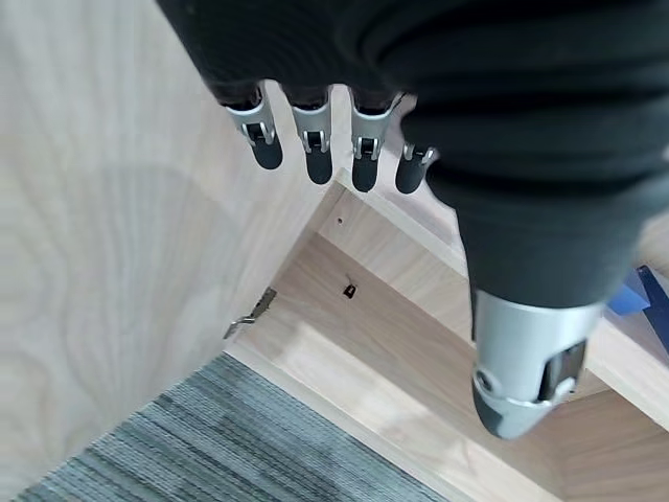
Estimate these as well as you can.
Looking at this photo, is the spot at pixel (253, 205) farther from the camera than the spot at pixel (159, 337)? Reply YES or NO. -> NO
Measure the spot at pixel (253, 205) to the spot at pixel (94, 110), straight line. Use a full sentence. -> The 3D distance between the spot at pixel (253, 205) and the spot at pixel (94, 110) comes to 13.3 centimeters.
Find the distance between the spot at pixel (485, 278) and the camera. Use a full sentence. -> The spot at pixel (485, 278) appears at a camera distance of 7.7 centimeters.
How far does the spot at pixel (94, 110) lie from the point of view of this shot? Use a full sentence. -> Looking through the camera, the spot at pixel (94, 110) is about 11.2 centimeters away.
Report the depth value at the spot at pixel (156, 234). Use a full sentence. -> Measured from the camera, the spot at pixel (156, 234) is 18.8 centimeters away.
Length of the straight line joining the spot at pixel (280, 236) and the spot at pixel (485, 278)? Use a full sentence. -> The distance separating the spot at pixel (280, 236) and the spot at pixel (485, 278) is roughly 28.0 centimeters.
If I drew a straight line from the spot at pixel (159, 337) to the spot at pixel (156, 234), how long would it be? Use a full sentence. -> The distance separating the spot at pixel (159, 337) and the spot at pixel (156, 234) is roughly 16.5 centimeters.
does the camera sit more than 15 centimeters from the spot at pixel (9, 458)
Reply YES or NO. -> YES
